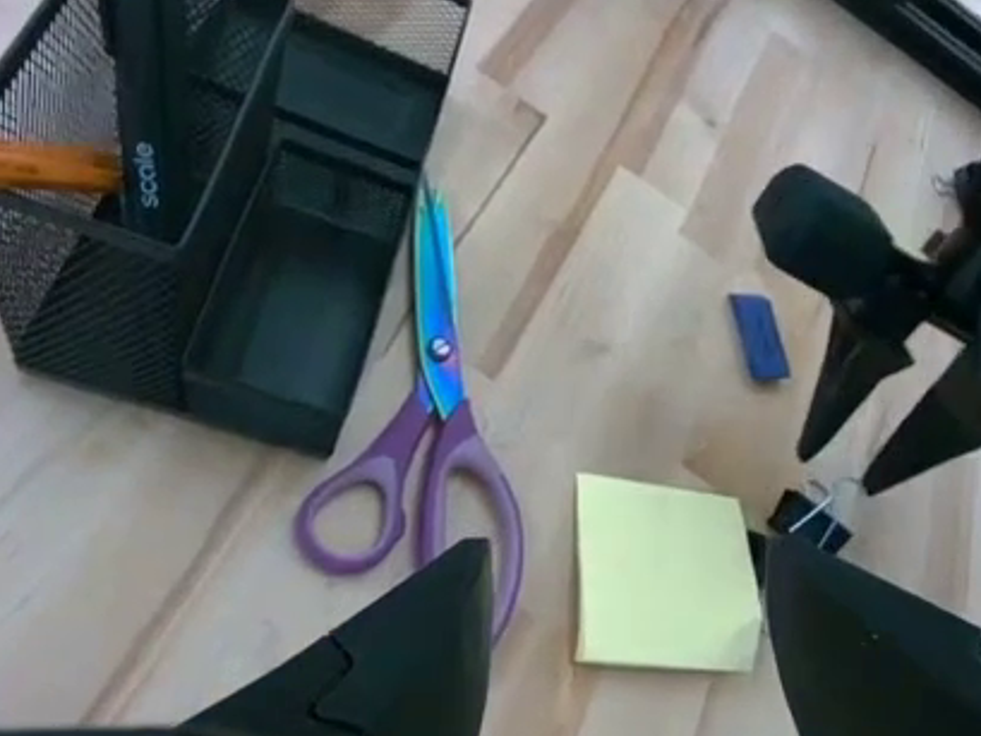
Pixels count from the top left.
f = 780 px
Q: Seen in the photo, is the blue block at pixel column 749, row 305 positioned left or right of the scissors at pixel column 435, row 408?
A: right
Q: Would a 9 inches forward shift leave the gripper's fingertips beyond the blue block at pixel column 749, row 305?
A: No.
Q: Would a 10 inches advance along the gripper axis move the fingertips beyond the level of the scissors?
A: Yes.
